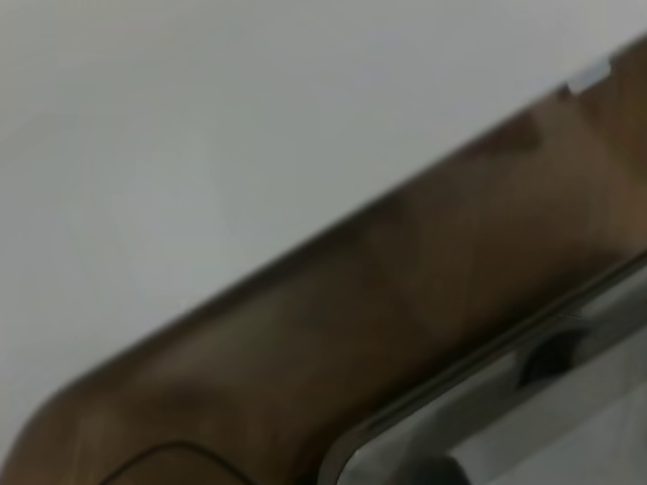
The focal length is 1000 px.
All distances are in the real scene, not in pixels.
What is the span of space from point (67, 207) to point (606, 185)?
3.753 feet

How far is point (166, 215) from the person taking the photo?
35.6 cm

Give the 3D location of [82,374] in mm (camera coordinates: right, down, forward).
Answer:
(-84, 46, 344)

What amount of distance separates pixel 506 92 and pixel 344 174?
0.227 feet

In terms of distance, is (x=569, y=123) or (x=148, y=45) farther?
(x=569, y=123)

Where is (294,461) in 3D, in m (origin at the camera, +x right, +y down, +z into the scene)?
(-0.036, 0.273, 1.237)

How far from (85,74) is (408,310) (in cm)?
96.4

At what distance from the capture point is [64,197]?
353mm

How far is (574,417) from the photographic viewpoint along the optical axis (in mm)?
856

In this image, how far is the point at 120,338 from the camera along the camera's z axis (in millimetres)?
347

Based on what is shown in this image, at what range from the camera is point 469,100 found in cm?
37.9

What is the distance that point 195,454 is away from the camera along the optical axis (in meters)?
1.220

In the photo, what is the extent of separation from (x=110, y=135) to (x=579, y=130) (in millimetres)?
1126

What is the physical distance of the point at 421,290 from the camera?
4.272 feet

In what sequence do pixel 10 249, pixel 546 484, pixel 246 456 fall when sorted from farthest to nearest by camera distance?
pixel 246 456, pixel 546 484, pixel 10 249

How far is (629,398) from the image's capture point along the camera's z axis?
0.859m

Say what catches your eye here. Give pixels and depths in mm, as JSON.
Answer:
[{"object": "pale glossy box", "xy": [595, 436], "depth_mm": 849}]

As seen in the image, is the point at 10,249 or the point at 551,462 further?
the point at 551,462
